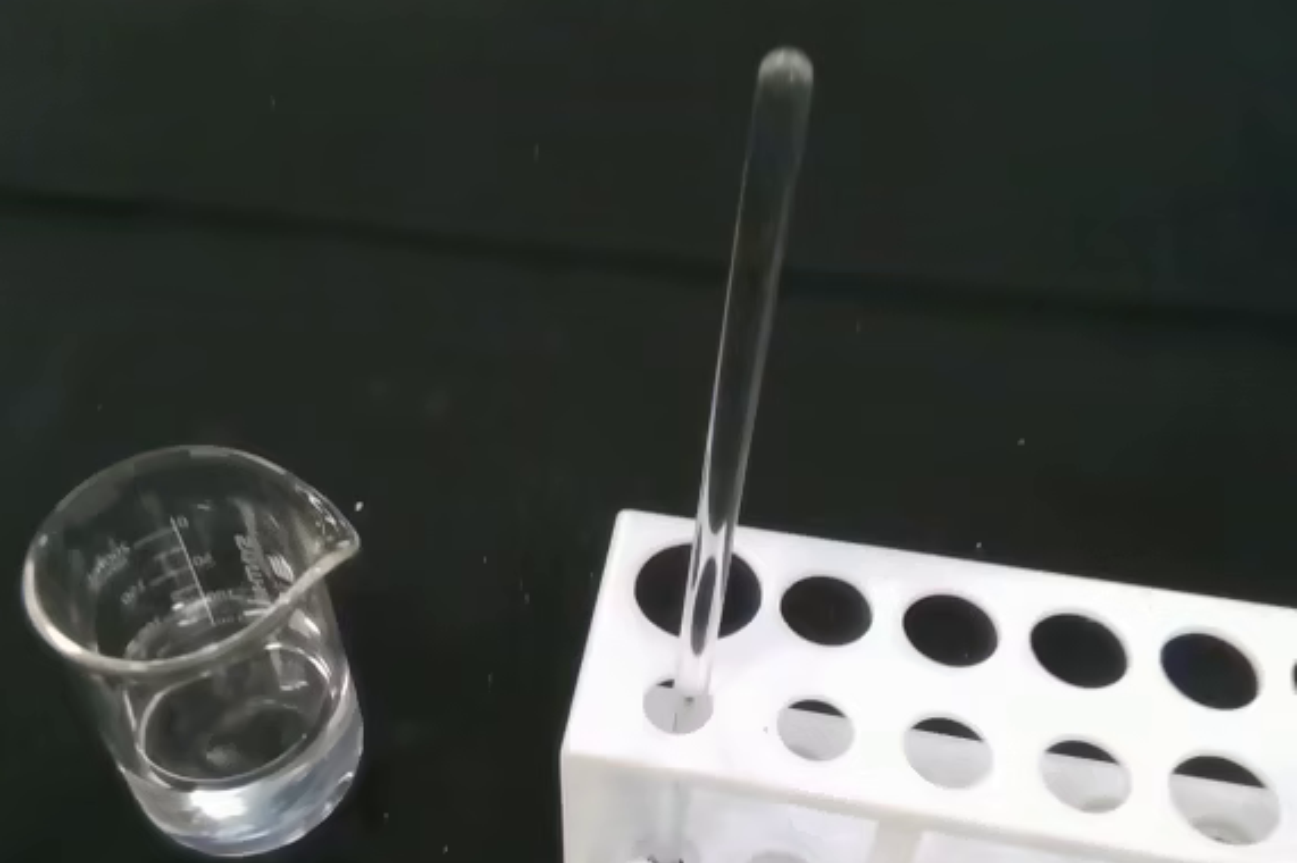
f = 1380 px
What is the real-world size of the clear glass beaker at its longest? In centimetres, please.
11.1
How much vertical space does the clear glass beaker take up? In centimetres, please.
9.9
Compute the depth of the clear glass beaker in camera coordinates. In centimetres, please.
38.6
